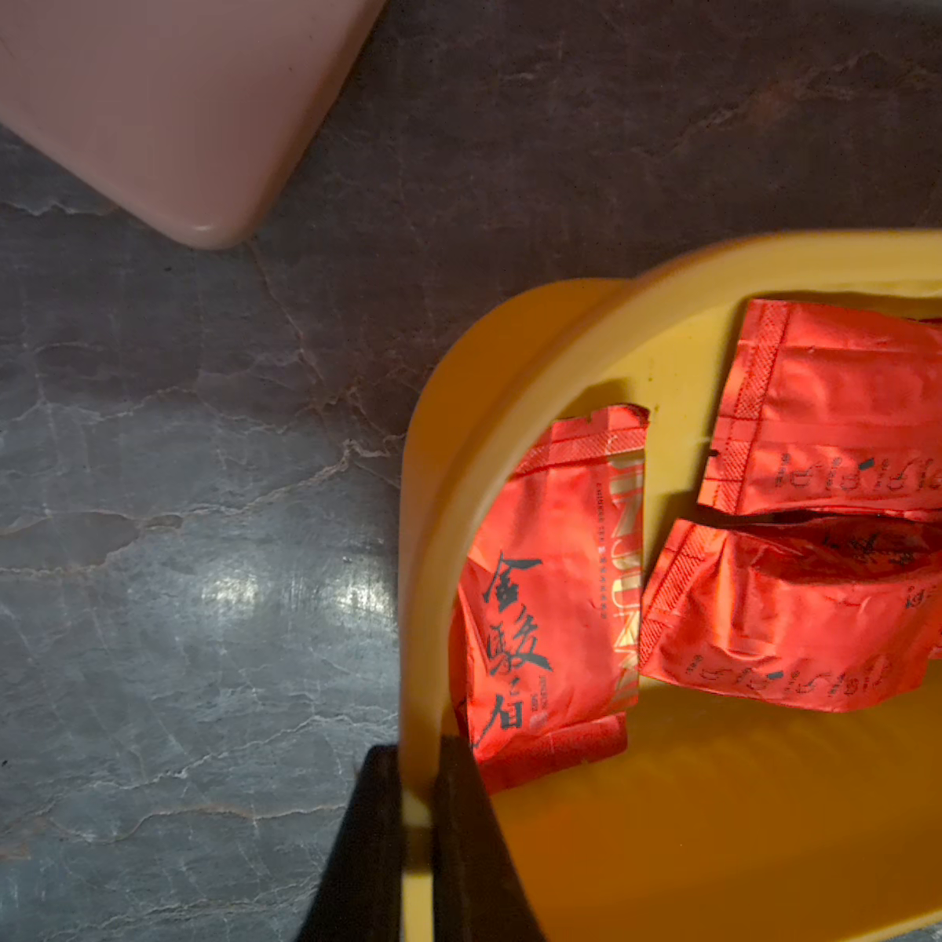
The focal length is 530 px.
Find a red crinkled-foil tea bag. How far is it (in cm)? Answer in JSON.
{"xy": [865, 400], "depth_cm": 13.6}
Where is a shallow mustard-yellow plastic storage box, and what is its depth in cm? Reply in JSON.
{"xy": [765, 822], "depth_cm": 15.9}
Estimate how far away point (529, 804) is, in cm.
15.8
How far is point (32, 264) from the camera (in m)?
0.135
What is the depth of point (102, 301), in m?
0.140
